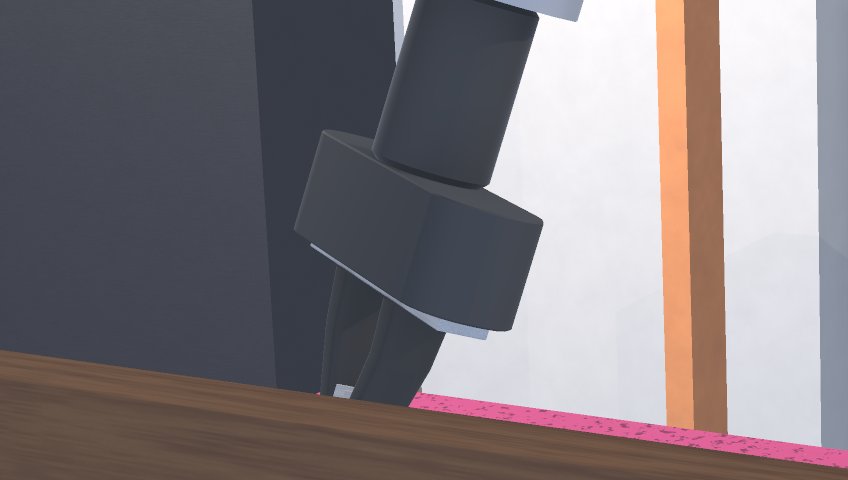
How far apart, point to point, are the surface at (502, 151) and the surface at (22, 448)? Answer in a sentence.
A string stretched from the surface at (502, 151) to the surface at (22, 448) would measure 366 cm.
Less than 100 cm between the lens and the surface at (22, 448)?
yep
How far back from the lens is the surface at (502, 151)? Answer in a sentence.
The range from the camera to the surface at (502, 151) is 424 cm.
From the viewpoint of this shot, is the surface at (452, 150) under 50 cm away?
nope
The surface at (533, 208) vs the surface at (438, 22): is the first one nearer the camera?
nope
the camera and the surface at (528, 312) less than 760 cm apart?
yep
